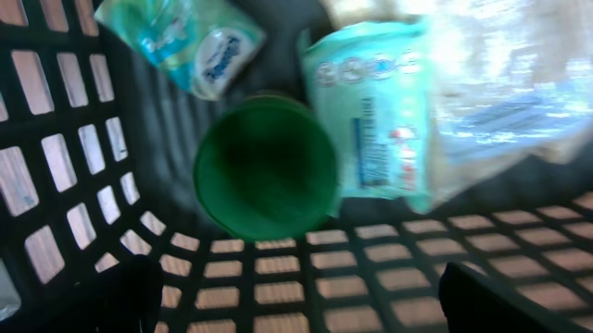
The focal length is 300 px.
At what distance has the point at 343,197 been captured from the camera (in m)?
0.229

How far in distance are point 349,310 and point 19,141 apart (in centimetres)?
17.0

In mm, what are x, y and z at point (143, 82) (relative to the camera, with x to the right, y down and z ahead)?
(-100, -55, 194)

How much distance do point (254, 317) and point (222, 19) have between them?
161 millimetres

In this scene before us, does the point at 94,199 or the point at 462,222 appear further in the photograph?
the point at 462,222

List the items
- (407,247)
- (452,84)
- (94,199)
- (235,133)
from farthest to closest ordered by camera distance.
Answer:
(407,247)
(452,84)
(94,199)
(235,133)

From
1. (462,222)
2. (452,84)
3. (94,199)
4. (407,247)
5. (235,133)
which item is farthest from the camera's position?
(462,222)

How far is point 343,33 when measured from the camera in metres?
0.172

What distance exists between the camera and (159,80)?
0.196m

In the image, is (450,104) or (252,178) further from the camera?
(450,104)

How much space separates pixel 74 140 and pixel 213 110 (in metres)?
0.082

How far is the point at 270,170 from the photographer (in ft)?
0.455

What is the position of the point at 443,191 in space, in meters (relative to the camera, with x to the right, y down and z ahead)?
(0.110, 0.018, 0.226)

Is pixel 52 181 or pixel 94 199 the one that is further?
pixel 94 199

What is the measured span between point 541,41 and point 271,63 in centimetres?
15.7

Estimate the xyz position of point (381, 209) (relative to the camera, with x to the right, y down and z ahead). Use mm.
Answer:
(64, 32, 229)

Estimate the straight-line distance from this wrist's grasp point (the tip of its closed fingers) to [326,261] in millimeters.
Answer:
104

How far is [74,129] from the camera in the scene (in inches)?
5.89

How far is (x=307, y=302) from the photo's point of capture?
165 mm

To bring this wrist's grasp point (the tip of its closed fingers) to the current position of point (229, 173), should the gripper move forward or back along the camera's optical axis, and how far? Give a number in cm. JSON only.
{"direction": "forward", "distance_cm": 4.0}

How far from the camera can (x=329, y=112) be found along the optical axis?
185 mm

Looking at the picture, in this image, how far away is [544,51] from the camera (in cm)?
16.8

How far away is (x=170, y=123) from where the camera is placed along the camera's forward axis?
0.205 m

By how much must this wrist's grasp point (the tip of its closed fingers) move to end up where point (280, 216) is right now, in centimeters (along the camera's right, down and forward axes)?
(-0.7, -1.1, 4.3)

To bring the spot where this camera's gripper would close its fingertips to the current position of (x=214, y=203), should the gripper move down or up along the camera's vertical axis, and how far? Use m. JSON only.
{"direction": "up", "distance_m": 0.018}

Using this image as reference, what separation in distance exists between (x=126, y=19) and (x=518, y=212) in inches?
11.65

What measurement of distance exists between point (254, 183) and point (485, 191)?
7.71 inches
